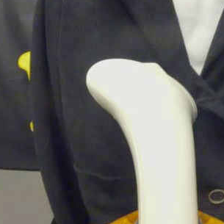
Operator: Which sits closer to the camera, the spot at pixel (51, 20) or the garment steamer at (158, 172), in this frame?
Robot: It looks like the garment steamer at (158, 172) is nearer.
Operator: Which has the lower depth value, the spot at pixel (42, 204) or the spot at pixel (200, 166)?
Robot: The spot at pixel (200, 166) is the nearer one.
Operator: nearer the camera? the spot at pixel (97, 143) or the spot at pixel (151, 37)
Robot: the spot at pixel (151, 37)
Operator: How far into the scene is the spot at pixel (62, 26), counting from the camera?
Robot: 24.1 centimetres, roughly.
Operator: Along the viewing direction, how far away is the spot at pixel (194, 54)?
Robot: Roughly 22.1 centimetres from the viewpoint.
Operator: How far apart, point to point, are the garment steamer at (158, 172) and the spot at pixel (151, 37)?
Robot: About 15.6 centimetres, straight-line.
